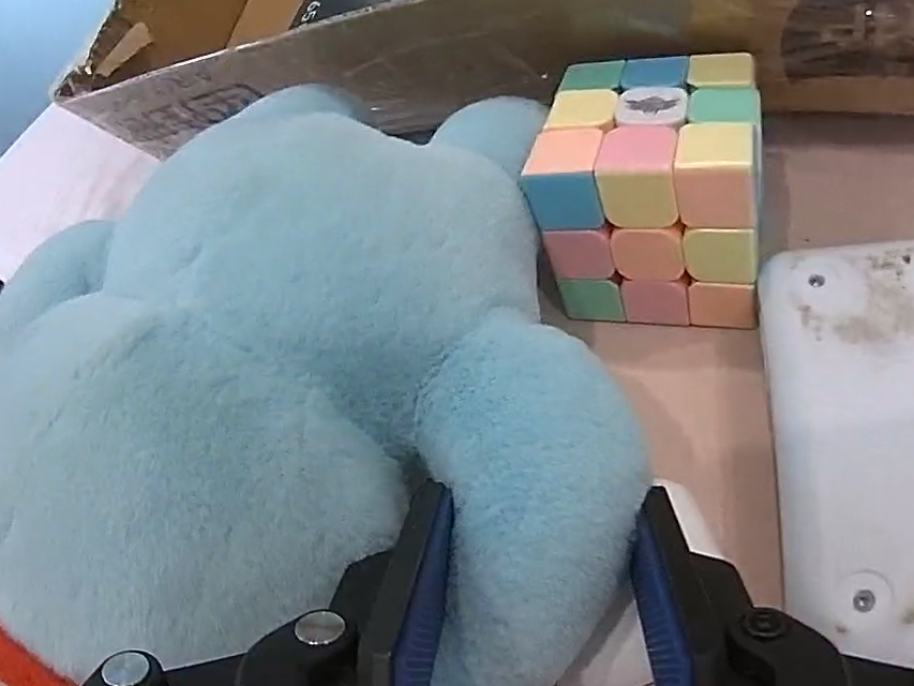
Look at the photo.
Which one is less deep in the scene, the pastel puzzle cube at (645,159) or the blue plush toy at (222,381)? The blue plush toy
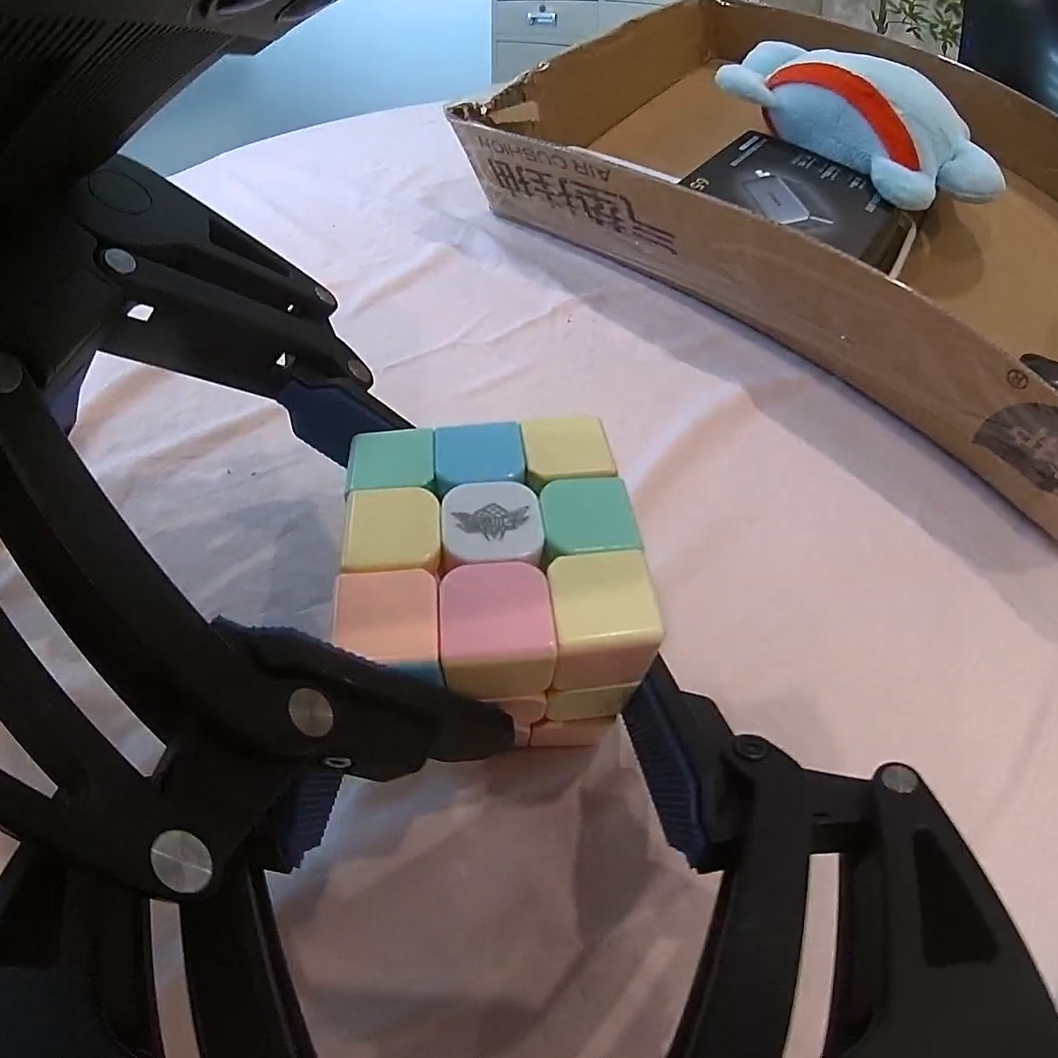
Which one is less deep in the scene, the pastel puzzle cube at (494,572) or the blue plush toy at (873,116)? The pastel puzzle cube
